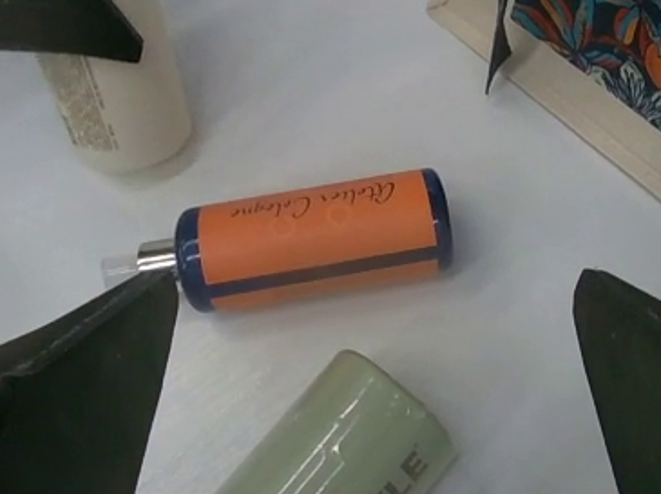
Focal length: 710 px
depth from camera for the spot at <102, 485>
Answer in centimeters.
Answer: Around 11.9 cm.
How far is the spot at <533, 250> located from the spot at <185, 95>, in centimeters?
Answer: approx 22.1 cm
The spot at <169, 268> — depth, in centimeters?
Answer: Maybe 37.0 cm.
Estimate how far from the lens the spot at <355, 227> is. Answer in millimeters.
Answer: The depth is 347 mm.
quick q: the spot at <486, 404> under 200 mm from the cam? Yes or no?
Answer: No
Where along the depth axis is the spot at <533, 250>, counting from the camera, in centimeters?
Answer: 38.8 cm, roughly.
